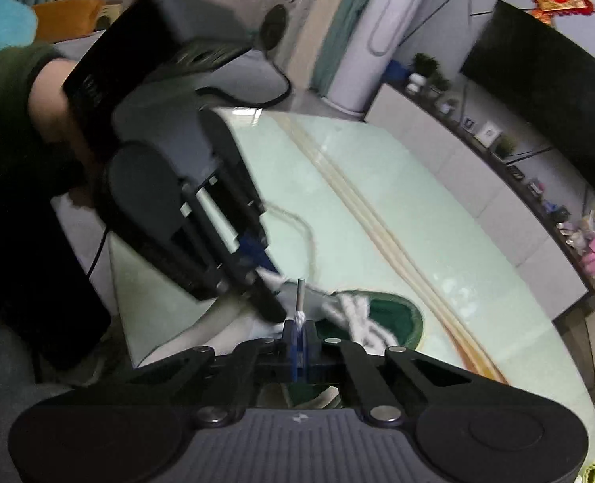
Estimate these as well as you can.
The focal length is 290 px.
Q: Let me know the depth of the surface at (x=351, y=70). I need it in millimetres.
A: roughly 2055 mm
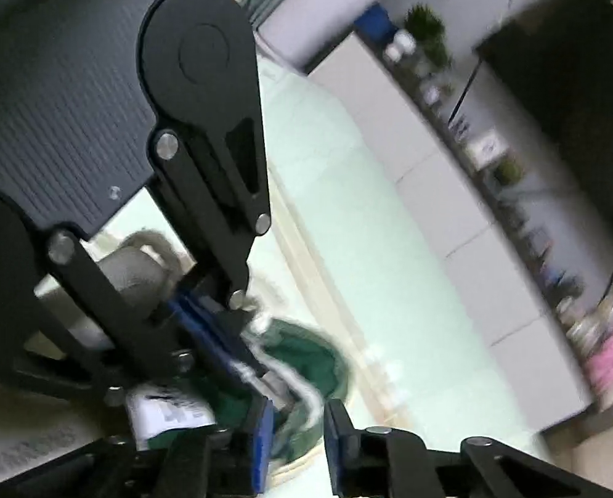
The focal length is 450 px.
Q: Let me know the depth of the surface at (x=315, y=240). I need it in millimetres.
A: roughly 463 mm
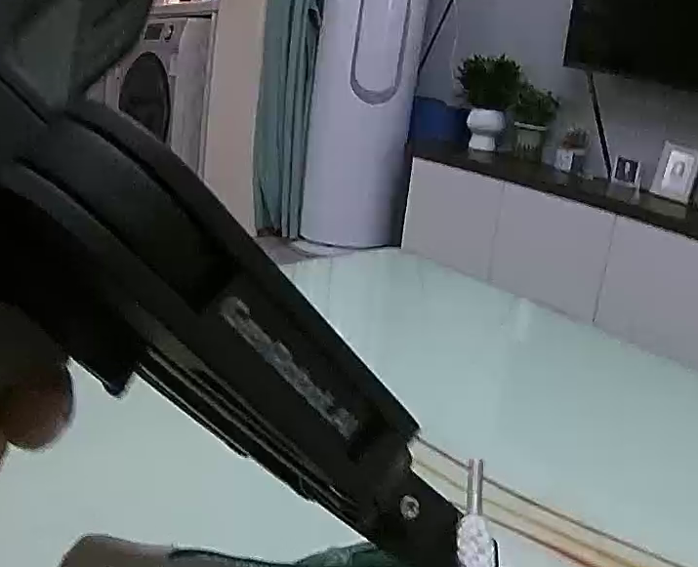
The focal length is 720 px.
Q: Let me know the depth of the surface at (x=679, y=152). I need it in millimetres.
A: roughly 2133 mm
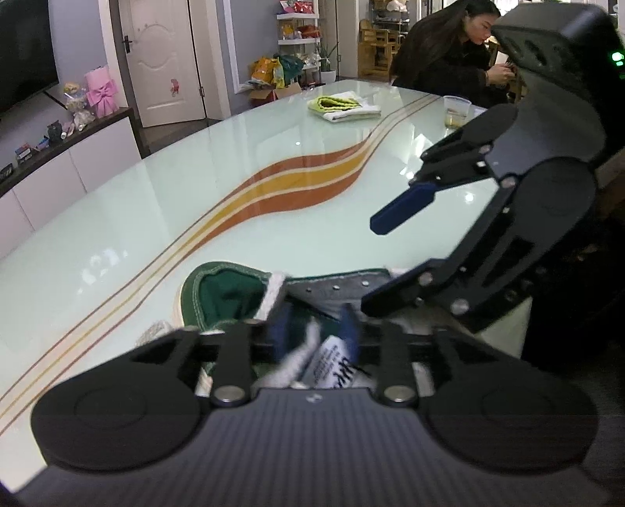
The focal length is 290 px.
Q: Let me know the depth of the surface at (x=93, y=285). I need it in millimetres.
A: roughly 264 mm
